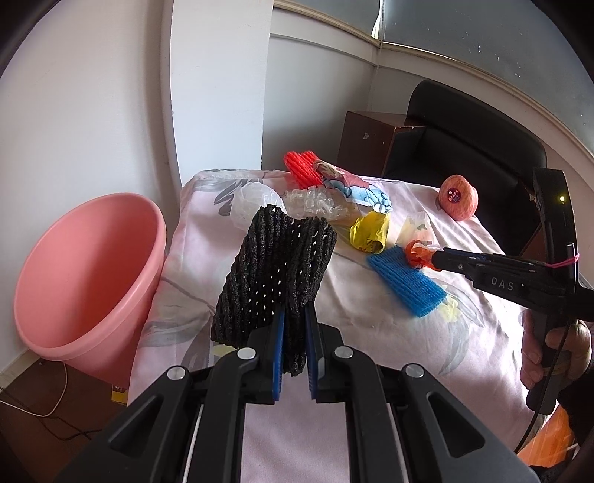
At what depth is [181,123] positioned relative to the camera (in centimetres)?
43.0

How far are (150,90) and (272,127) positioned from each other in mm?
599

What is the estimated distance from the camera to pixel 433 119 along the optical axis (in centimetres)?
82.0

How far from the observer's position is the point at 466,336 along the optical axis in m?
0.181

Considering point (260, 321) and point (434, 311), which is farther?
point (434, 311)

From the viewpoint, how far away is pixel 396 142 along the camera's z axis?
0.638 m

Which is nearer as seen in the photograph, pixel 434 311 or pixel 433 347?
pixel 433 347

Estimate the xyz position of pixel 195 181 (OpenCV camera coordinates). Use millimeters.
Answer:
(-145, -103, 299)

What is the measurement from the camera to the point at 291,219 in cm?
14.5

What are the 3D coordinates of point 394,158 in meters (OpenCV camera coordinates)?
(0.349, -0.332, 0.706)

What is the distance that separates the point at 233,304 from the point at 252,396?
66mm

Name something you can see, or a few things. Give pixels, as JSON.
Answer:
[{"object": "wall", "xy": [85, 112]}, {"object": "basin", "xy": [89, 275]}]

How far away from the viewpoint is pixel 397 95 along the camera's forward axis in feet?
3.497

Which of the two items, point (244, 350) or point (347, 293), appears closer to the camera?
point (244, 350)

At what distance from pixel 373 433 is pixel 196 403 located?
6.0 cm

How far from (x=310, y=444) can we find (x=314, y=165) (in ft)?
0.865

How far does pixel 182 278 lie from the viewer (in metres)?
0.191

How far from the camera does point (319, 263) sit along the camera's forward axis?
0.435 ft
